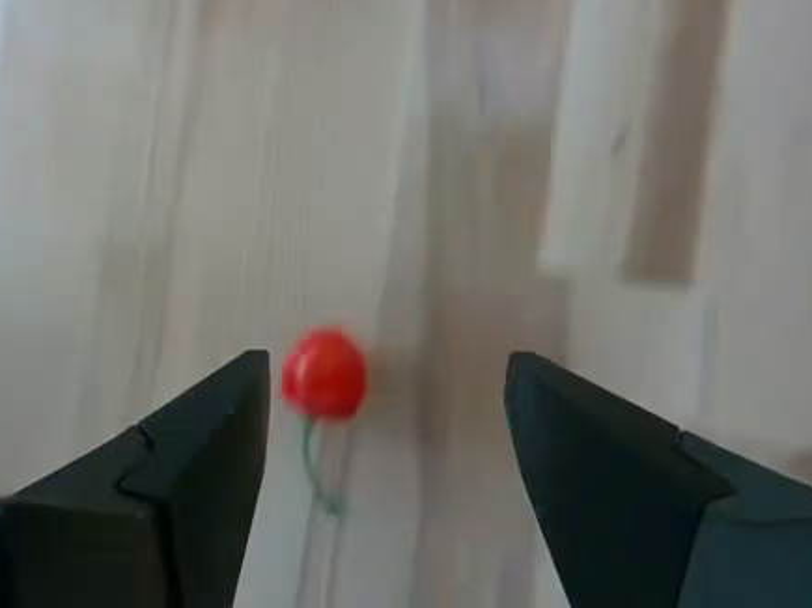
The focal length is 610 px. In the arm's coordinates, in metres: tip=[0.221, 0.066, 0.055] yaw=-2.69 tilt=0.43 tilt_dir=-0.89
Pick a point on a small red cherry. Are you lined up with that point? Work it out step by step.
Small red cherry: at (323, 372)
Where the gripper would land: (406, 360)
Gap right in the picture ≈ -0.021 m
Gap up in the picture ≈ -0.002 m
Picture right, in the arm's axes = (cos(yaw), sin(yaw)) = (cos(-2.69), sin(-2.69)) = (-0.900, -0.436)
Picture up, in the arm's axes = (-sin(yaw), cos(yaw)) = (0.436, -0.900)
Move = gap right * picture right + gap up * picture up = -0.021 * (-0.900, -0.436) + (-0.002) * (0.436, -0.900) = (0.018, 0.011) m
New position = tip + move = (0.221, 0.066) + (0.018, 0.011) = (0.239, 0.077) m
Length of the move = sqrt(0.018^2 + 0.011^2) = 0.021 m
Lined up (within 0.02 m)? 0.021 >= 0.02, so no
